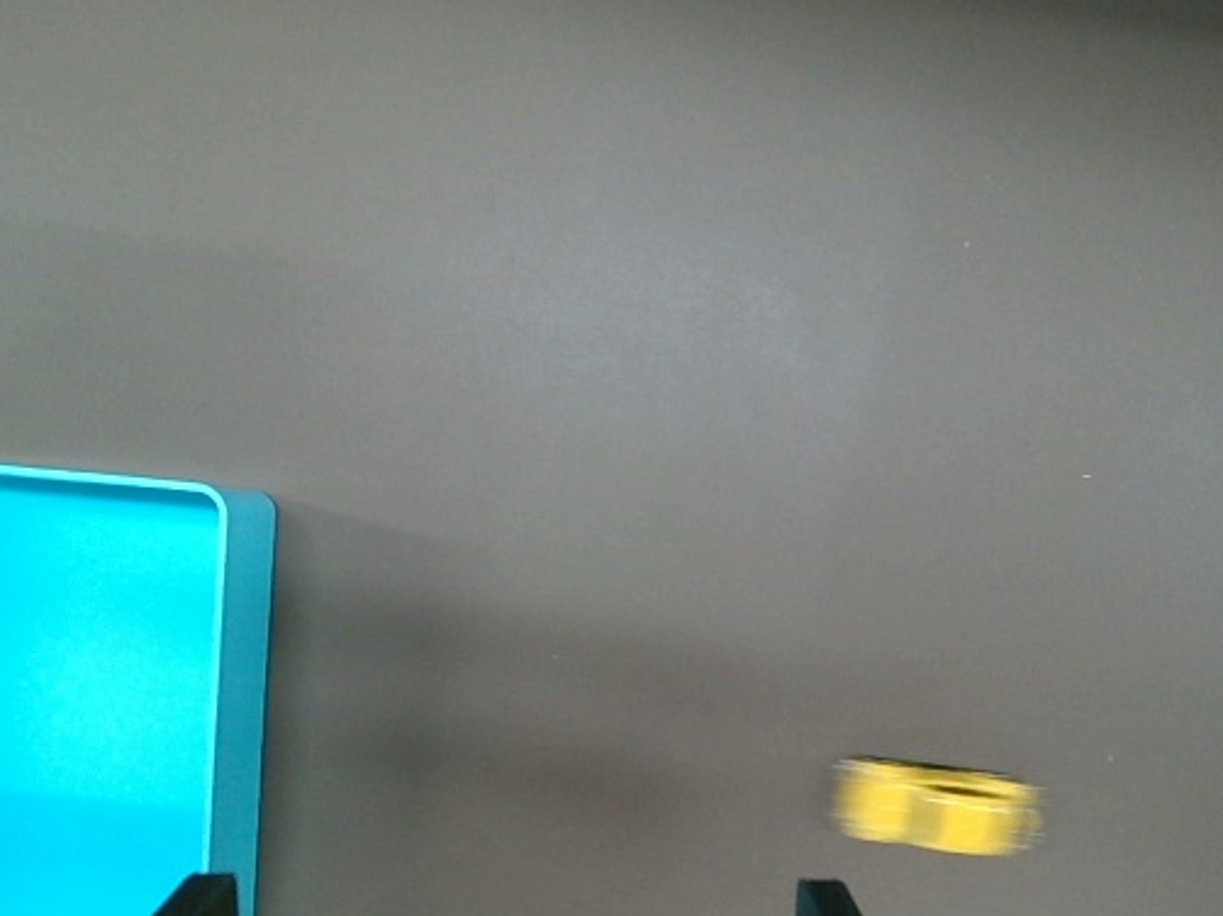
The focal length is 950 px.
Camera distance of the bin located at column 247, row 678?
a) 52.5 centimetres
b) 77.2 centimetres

a)

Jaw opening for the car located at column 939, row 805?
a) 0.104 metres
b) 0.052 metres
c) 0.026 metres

b)

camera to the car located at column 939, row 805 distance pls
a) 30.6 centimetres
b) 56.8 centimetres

b)

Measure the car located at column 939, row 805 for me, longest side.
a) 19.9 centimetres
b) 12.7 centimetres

b)

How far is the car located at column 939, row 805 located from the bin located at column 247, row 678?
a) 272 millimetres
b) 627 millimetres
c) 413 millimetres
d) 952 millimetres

c)

